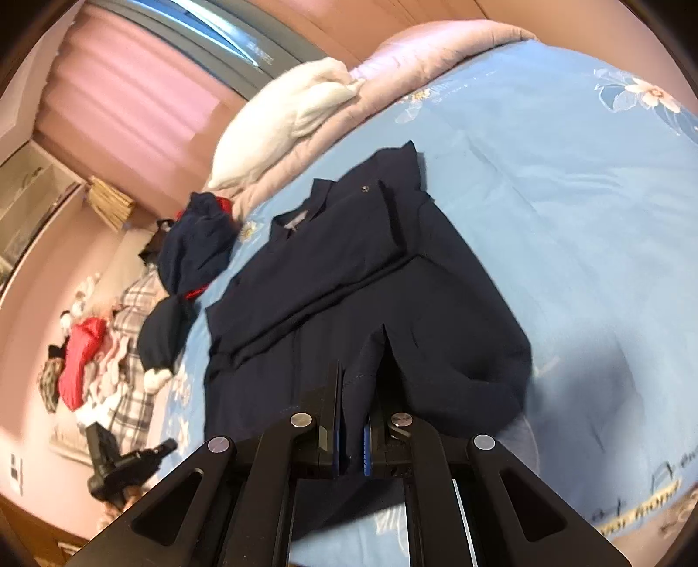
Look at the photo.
Need the farther of the surface at (226, 450) and the surface at (374, 115) from the camera. Tell me briefly.
Answer: The surface at (374, 115) is farther.
Need the farther of the surface at (388, 505) and the surface at (154, 343) from the camera. Tell me briefly.
Answer: The surface at (154, 343) is farther.
Need the farther of the surface at (519, 402) and the surface at (420, 316) from the camera. Tell me briefly.
Answer: The surface at (420, 316) is farther.
How far does the surface at (532, 380) lie from the point of view of this shot? Tell me briefly.
Answer: Close to 14.5 centimetres.
